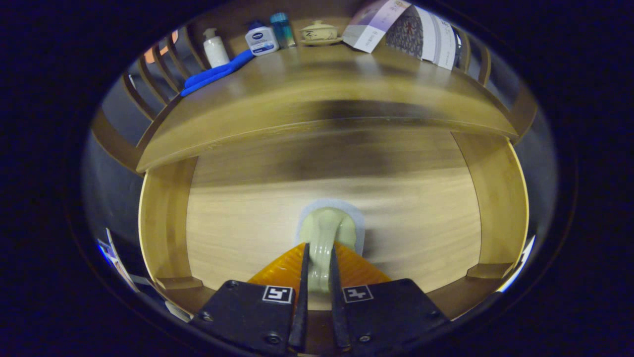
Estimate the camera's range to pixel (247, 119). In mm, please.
About 106 millimeters
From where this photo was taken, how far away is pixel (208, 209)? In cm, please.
About 20.1 centimeters
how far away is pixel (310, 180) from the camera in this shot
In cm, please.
About 20.5 centimeters
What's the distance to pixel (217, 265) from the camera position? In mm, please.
About 162 millimeters
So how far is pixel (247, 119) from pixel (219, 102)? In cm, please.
About 7.9 centimeters
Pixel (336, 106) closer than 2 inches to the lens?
No
